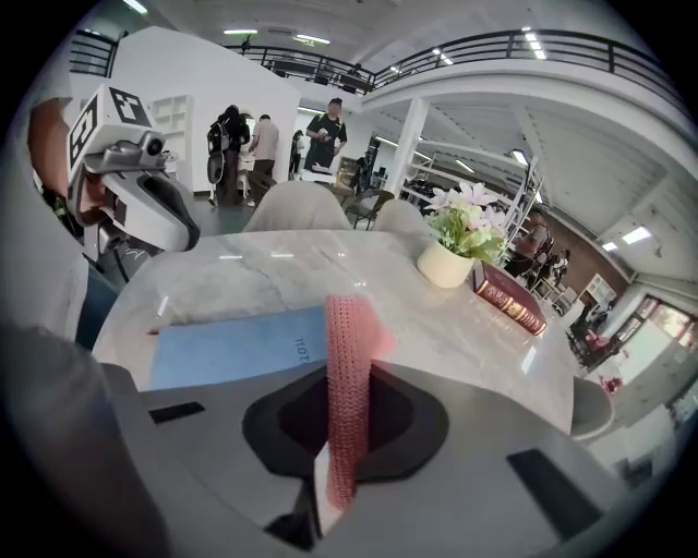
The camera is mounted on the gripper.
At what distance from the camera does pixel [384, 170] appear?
14.8 feet.
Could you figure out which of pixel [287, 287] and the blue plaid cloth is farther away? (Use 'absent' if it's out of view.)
absent
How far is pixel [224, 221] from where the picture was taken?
6.0 feet.
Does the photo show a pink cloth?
Yes.
